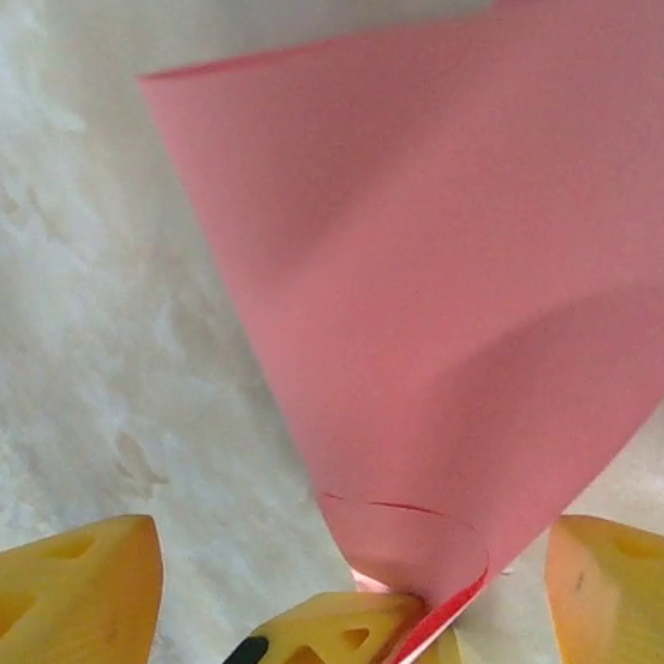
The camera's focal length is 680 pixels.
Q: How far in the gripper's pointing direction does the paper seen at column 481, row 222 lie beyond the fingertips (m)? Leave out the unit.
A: 0.028
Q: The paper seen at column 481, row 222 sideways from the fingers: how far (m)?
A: 0.019 to the right
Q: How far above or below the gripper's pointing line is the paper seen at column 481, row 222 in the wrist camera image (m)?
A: 0.038 up
